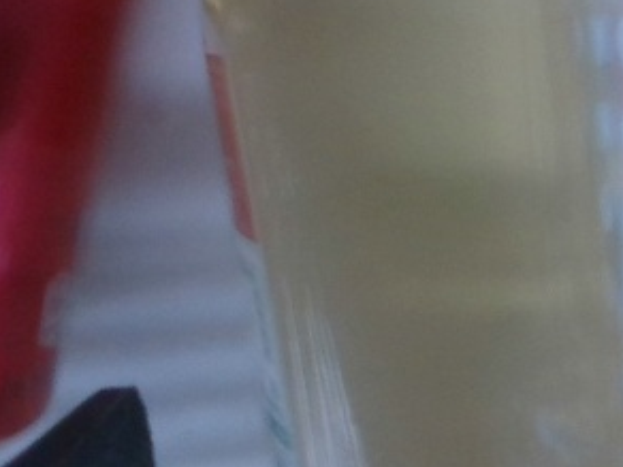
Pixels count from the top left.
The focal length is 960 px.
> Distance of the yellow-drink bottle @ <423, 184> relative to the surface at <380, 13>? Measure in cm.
3.5 cm
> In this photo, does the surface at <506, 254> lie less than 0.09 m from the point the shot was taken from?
no
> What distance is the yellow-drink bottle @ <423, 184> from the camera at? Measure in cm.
19.3 cm
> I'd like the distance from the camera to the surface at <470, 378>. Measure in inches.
7.8 in
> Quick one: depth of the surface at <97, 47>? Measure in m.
0.201 m
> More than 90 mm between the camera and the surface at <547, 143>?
yes
